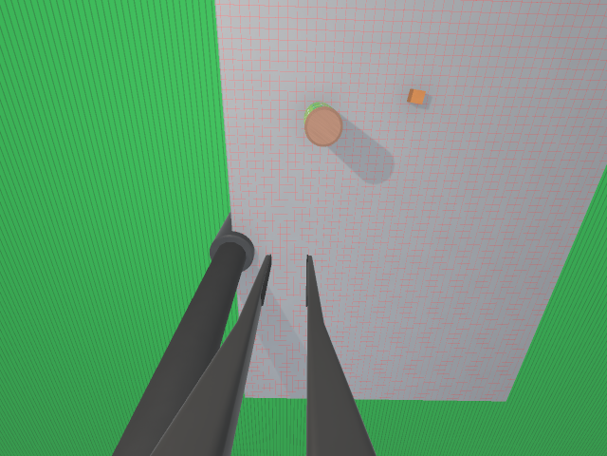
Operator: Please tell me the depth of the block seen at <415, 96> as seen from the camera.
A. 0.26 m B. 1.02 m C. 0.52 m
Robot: C
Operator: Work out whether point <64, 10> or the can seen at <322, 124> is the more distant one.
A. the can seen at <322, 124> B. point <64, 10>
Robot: B
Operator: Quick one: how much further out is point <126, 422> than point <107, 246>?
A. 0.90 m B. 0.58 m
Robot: B
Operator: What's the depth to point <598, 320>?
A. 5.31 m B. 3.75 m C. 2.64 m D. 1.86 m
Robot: D
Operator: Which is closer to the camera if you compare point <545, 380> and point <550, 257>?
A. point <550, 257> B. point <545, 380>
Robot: A
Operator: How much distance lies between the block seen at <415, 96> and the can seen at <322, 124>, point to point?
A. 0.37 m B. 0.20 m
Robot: B
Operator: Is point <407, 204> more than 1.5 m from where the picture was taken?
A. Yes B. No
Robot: B
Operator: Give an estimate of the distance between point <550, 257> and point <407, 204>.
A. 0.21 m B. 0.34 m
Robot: B
